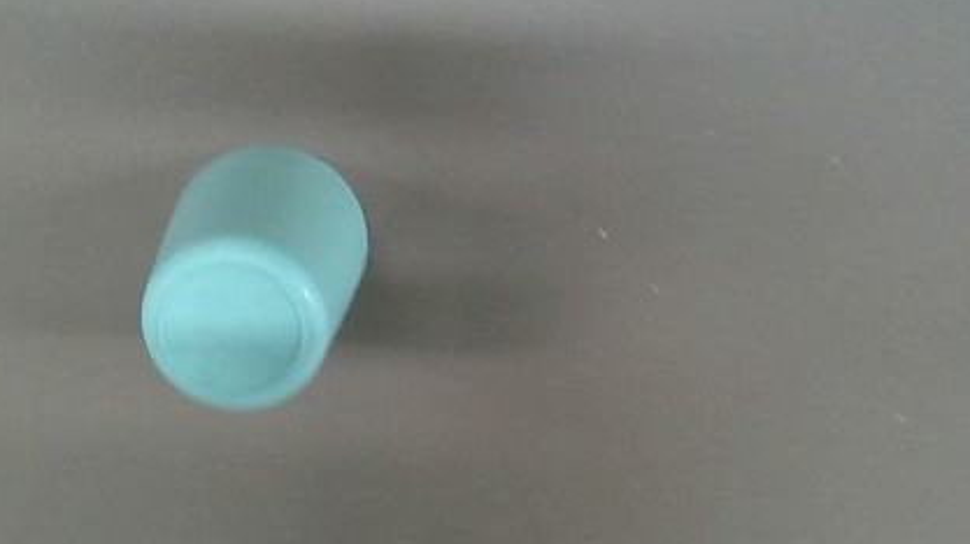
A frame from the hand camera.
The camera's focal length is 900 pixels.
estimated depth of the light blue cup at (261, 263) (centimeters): 26.0
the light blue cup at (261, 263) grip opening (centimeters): 5.9
